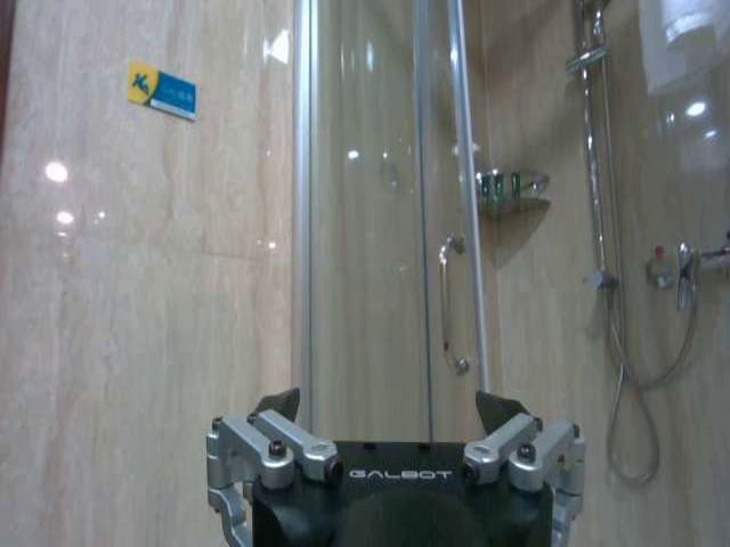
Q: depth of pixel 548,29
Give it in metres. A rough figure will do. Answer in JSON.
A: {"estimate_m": 1.26}
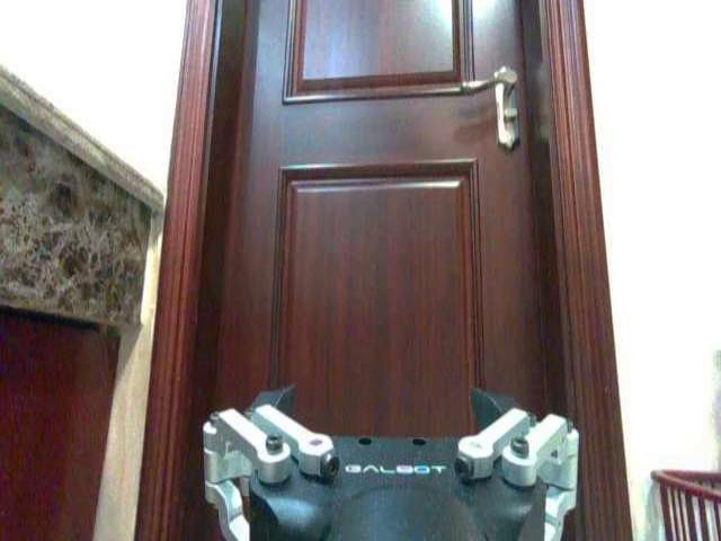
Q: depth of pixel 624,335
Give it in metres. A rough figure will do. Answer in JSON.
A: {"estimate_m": 0.59}
